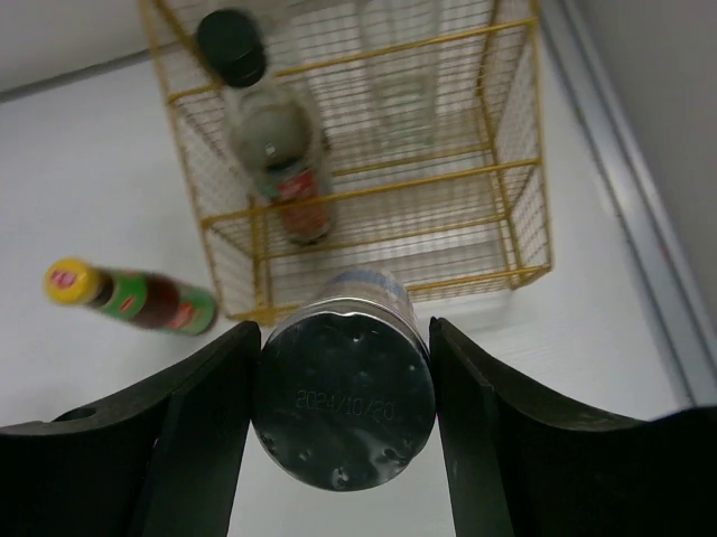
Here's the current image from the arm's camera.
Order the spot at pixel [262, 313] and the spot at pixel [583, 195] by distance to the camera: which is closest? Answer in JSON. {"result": "spot at pixel [262, 313]"}
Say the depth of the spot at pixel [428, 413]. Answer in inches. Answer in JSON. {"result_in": 4.7}
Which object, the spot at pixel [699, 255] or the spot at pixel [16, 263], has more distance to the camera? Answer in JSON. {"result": "spot at pixel [16, 263]"}
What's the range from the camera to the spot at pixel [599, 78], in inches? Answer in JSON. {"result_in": 19.5}
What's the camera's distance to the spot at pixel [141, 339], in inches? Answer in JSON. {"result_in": 18.9}
